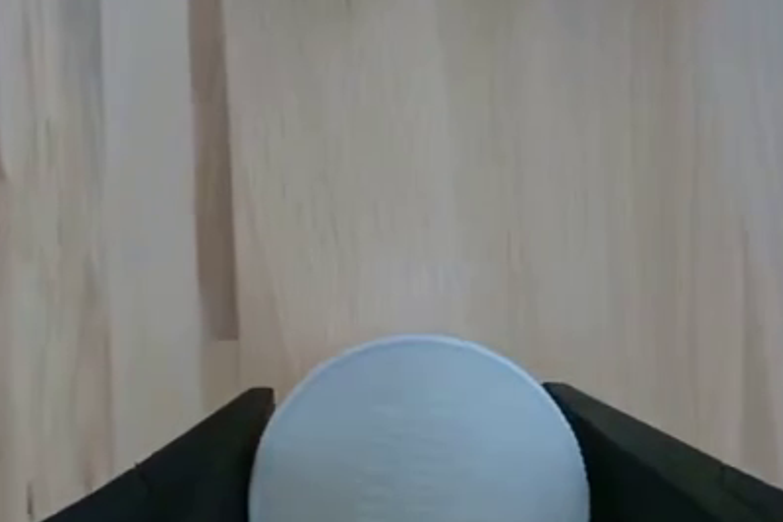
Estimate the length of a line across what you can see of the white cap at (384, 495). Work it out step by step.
Real size ~ 4.4 cm
Opposite edges: (250, 495), (589, 495)
Size in pixels = 589 - 250 = 339 px
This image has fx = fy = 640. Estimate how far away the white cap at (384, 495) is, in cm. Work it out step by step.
Depth = focal length * real size / size in pixels = 640 * 4.4 / 339 = 8.3 cm
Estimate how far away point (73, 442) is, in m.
0.302
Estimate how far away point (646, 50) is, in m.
0.193
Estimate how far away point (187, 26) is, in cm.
33.2
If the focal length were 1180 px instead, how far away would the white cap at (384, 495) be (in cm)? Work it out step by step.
Depth = focal length * real size / size in pixels = 1180 * 4.4 / 339 = 15.3 cm
